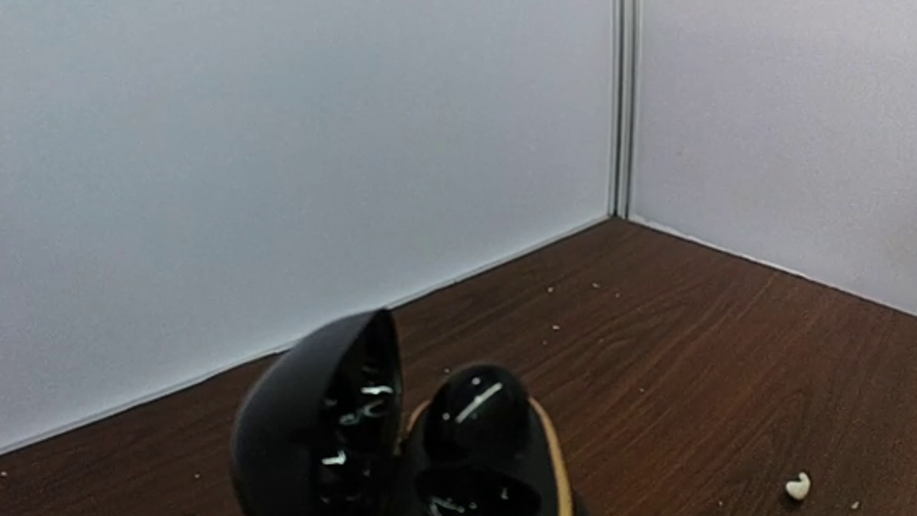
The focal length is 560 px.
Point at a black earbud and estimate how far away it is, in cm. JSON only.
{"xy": [481, 411], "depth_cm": 7.7}
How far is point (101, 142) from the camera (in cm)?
42.5
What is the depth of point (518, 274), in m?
0.730
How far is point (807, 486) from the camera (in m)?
0.353
